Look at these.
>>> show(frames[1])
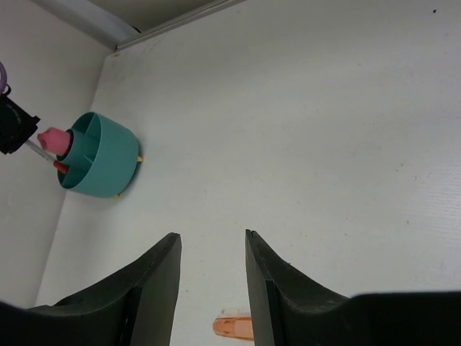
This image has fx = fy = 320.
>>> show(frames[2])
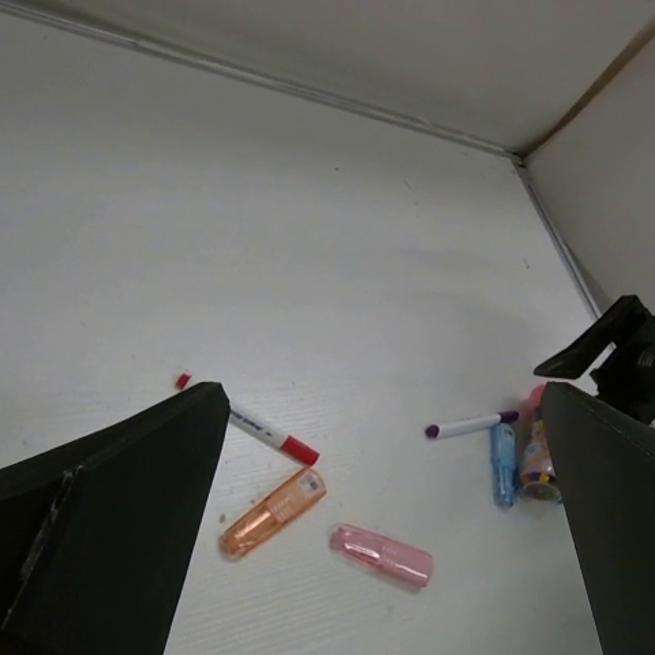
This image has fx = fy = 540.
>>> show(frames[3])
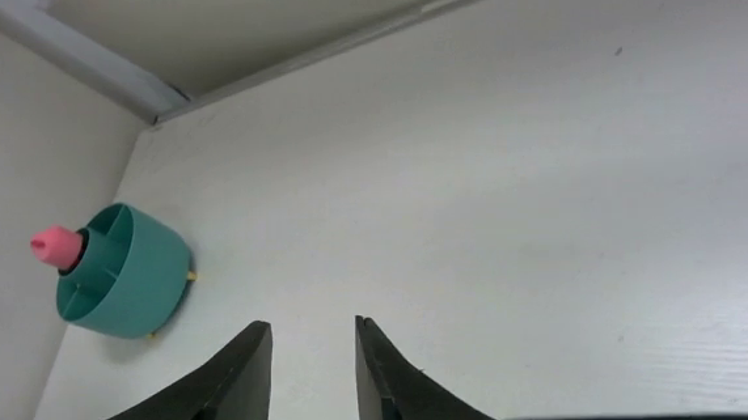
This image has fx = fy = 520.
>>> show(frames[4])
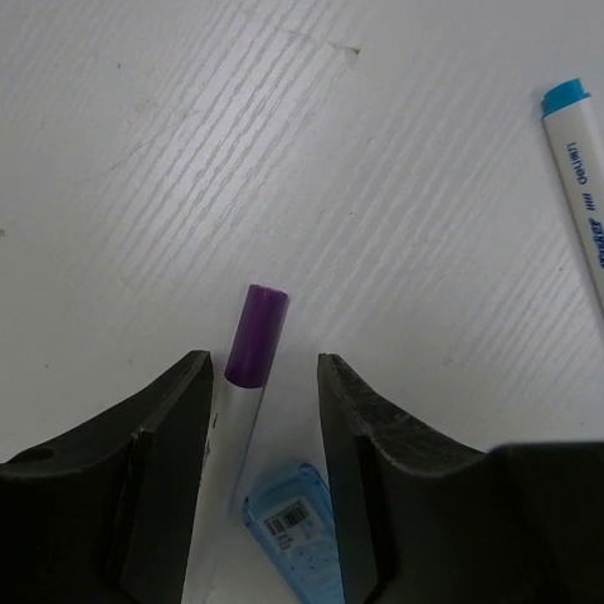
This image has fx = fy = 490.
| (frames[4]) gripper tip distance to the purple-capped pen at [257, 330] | 1.0 centimetres |
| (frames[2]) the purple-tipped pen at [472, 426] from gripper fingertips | 39.8 centimetres |
